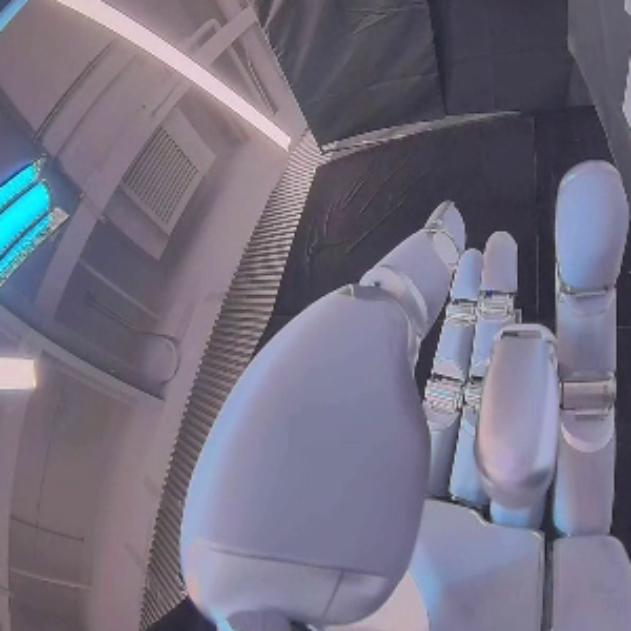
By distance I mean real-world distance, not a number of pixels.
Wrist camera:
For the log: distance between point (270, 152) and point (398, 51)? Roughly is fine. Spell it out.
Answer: Fifty-three inches
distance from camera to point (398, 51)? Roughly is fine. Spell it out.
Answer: Thirty-six inches
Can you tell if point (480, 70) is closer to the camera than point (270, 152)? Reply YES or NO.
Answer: YES
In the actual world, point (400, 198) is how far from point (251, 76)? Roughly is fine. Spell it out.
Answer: Seventy-nine inches
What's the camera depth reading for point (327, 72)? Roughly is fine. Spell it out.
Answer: Forty-three inches
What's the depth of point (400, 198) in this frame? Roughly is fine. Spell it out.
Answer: Forty inches
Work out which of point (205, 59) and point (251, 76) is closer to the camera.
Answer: Point (205, 59)
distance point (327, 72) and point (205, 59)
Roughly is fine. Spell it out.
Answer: Thirty-eight inches
